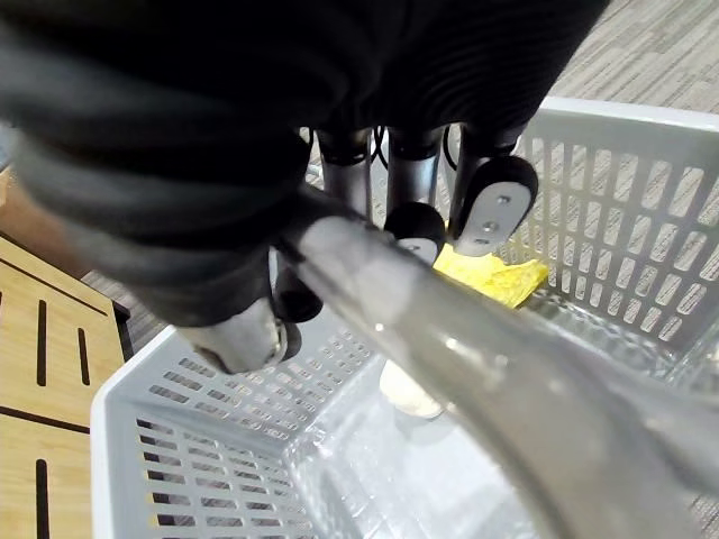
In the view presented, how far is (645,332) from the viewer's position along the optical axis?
27.0cm

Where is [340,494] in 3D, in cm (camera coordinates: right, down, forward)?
(-0.9, 19.5, 31.3)

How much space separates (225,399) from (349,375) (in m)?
0.125

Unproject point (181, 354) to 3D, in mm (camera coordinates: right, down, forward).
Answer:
(-124, 53, 250)

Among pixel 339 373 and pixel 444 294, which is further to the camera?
pixel 339 373

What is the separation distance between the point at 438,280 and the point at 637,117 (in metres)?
0.198

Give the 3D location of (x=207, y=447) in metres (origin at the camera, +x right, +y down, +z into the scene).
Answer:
(-0.115, 0.133, 0.273)

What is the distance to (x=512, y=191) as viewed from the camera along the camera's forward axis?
96 mm

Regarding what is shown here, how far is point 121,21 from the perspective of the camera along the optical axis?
0.037 m

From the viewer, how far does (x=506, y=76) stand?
0.211ft

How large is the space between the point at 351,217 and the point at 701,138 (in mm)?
205

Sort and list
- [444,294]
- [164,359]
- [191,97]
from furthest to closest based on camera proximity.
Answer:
[164,359] → [444,294] → [191,97]

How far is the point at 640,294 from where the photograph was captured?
0.251 metres

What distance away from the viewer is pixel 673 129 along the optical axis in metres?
0.171

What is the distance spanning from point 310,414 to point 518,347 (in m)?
0.322

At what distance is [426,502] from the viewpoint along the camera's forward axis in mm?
282

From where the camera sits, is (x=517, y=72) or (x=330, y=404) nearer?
(x=517, y=72)

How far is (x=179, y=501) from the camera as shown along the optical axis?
0.223m

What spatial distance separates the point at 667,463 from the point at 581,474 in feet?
0.053

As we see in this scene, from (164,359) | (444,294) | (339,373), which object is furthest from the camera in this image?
(339,373)

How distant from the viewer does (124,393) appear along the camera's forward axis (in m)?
0.242

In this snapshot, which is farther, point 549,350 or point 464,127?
point 464,127

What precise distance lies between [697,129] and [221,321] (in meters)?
0.235
